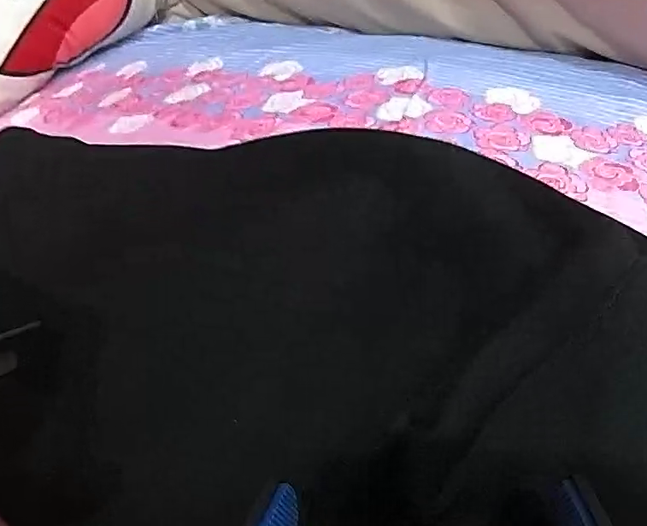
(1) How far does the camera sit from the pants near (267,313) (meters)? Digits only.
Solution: 0.191
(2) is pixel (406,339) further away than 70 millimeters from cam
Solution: yes
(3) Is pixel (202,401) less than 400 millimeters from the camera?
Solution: yes
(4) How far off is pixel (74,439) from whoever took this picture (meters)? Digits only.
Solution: 0.171
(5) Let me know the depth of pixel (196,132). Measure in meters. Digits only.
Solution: 0.367
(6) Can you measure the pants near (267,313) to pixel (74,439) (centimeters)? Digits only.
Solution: 8.6
